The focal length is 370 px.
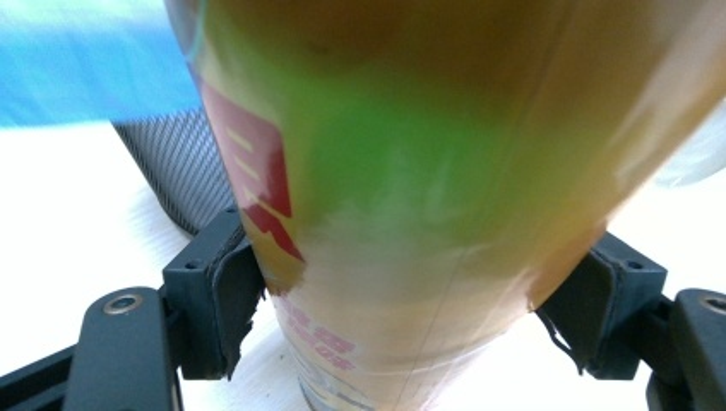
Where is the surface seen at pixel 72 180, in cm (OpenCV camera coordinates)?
(-22.3, -1.9, 28.2)

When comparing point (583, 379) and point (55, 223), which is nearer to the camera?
point (583, 379)

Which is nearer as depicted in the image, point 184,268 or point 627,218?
point 184,268

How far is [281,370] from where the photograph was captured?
200mm

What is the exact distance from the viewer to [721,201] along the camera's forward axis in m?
0.30

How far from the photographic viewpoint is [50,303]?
21.8 cm

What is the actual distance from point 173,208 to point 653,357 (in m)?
0.24

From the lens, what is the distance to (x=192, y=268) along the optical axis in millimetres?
72

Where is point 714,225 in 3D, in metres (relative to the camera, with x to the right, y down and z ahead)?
(0.269, 0.015, 0.282)

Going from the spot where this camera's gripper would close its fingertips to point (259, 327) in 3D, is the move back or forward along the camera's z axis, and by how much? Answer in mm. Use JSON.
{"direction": "forward", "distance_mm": 102}

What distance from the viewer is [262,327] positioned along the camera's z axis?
8.49 inches

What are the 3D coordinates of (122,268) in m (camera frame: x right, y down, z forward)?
(-0.154, 0.040, 0.236)

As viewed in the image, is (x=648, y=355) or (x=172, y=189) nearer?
(x=648, y=355)

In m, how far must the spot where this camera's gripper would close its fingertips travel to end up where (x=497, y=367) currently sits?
0.14

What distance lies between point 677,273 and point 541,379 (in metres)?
0.14

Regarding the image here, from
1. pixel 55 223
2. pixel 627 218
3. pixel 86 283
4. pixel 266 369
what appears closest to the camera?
pixel 266 369

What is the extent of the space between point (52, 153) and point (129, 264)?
0.475 feet

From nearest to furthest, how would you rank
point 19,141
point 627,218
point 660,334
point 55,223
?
point 660,334
point 55,223
point 627,218
point 19,141

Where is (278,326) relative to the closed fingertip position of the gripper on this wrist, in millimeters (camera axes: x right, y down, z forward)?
(-59, 63, 104)

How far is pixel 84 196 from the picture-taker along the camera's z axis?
10.76 inches

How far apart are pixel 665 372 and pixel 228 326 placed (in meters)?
0.08

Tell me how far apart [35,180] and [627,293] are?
368 millimetres

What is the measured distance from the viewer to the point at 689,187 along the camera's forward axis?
1.007 ft

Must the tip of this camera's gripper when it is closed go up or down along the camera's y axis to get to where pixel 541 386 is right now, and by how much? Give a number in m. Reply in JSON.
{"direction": "down", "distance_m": 0.090}

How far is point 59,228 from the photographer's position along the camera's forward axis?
0.832 feet

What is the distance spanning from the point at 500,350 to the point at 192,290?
0.631ft

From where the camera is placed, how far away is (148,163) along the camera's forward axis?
0.20 meters
